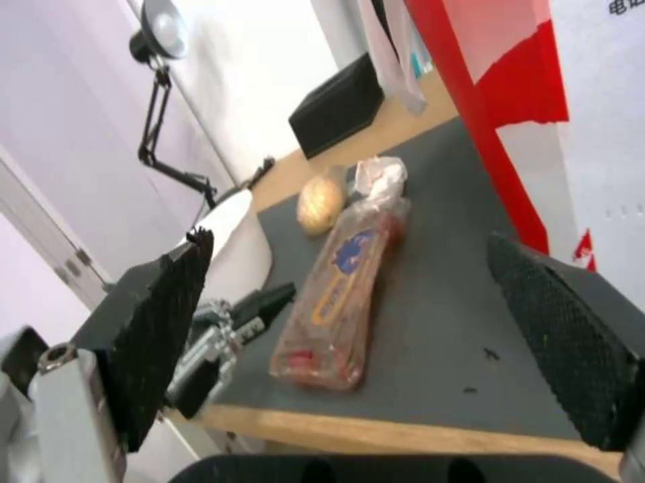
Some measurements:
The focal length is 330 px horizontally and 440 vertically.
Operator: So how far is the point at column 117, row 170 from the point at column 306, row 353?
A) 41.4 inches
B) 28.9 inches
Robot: A
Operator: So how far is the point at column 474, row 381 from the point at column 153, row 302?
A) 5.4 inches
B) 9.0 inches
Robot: B
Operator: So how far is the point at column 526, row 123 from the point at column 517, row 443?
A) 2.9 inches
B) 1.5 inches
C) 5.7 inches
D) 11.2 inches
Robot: C
